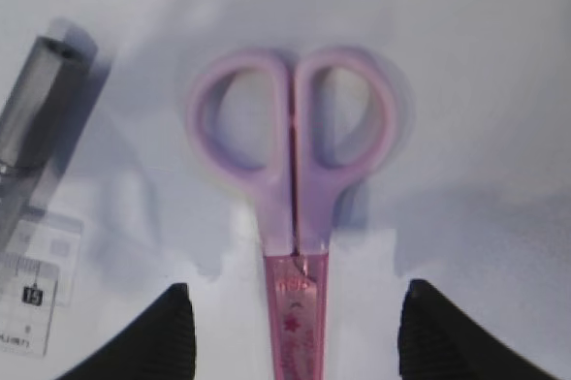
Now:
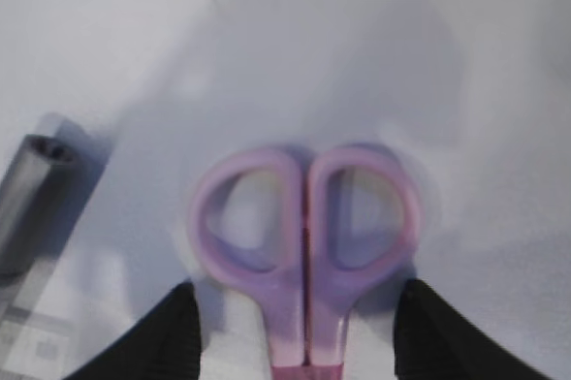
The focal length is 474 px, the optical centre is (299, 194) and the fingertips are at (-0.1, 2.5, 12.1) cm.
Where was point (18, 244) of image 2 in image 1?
[35, 138]
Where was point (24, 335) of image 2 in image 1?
[39, 234]
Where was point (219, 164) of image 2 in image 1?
[214, 63]
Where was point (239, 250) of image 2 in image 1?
[233, 149]
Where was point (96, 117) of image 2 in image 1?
[102, 28]
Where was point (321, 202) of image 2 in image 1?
[306, 101]
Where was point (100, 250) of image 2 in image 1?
[107, 151]
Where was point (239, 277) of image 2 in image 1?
[233, 174]
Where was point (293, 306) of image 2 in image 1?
[282, 201]
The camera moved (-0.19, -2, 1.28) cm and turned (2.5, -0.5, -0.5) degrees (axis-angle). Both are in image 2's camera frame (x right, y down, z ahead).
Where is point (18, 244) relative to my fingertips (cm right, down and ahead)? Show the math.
In image 1: (35, 138)
Lens distortion: small
Corrected for the turn = (35, 138) rotated by (-2.5, 0.5, 0.5) degrees = (42, 157)
Shift in y = 157 − 244 = -87 px
Pixels from centre = 157 − 194 = -37 px
Depth = (focal length × move down − pixels from centre × move ahead) / shift = (474 × (-2) − (-37) × 1.28) / (-87) = (-948 − (-47.36)) / (-87) = -900.64 / (-87) = 10.4 cm
Right of the camera = (x − centre x) × depth / focal length = (18 − 299) × 10.4 / 474 = -6.2 cm
Down from the camera = (y − centre y) × depth / focal length = (244 − 194) × 10.4 / 474 = 1.1 cm
From the fingertips = (right, down, depth) − fingertips = (-6.2, 1.1, 10.4) − (-0.1, 2.5, 12.1) = (-6.1, -1.4, -1.7) cm
Between the fingers? no
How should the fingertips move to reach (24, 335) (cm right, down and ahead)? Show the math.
In image 1: (39, 234)
Lens distortion: small
Corrected for the turn = (39, 234) rotated by (-2.5, 0.5, 0.5) degrees = (43, 252)
Shift in y = 252 − 335 = -83 px
Pixels from centre = 252 − 194 = 58 px
Depth = (focal length × move down − pixels from centre × move ahead) / shift = (474 × (-2) − 58 × 1.28) / (-83) = (-948 − 74.24) / (-83) = -1022.24 / (-83) = 12.3 cm
Right of the camera = (x − centre x) × depth / focal length = (24 − 299) × 12.3 / 474 = -7.1 cm
Down from the camera = (y − centre y) × depth / focal length = (335 − 194) × 12.3 / 474 = 3.7 cm
From the fingertips = (right, down, depth) − fingertips = (-7.1, 3.7, 12.3) − (-0.1, 2.5, 12.1) = (-7.0, 1.2, 0.2) cm
Between the fingers? no
